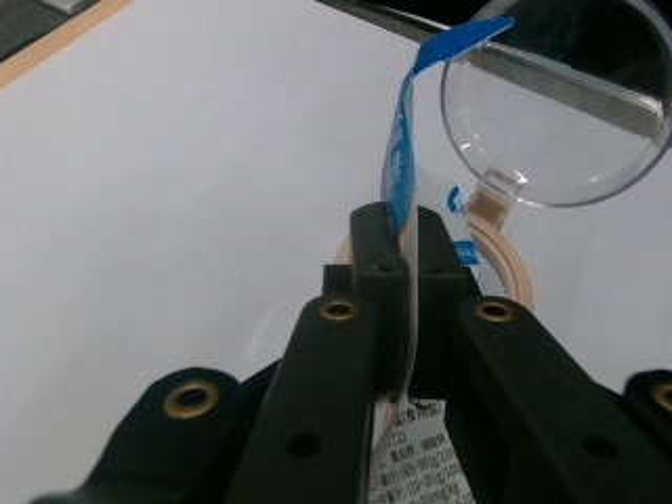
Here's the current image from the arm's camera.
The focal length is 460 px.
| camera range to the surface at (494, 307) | 0.08 meters. |
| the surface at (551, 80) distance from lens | 0.16 meters. |
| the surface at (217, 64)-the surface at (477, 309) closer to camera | The surface at (477, 309). |
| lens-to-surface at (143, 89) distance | 0.35 meters. |
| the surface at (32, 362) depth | 0.25 meters. |
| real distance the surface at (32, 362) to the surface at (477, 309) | 0.25 meters. |
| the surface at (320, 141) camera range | 0.33 meters. |
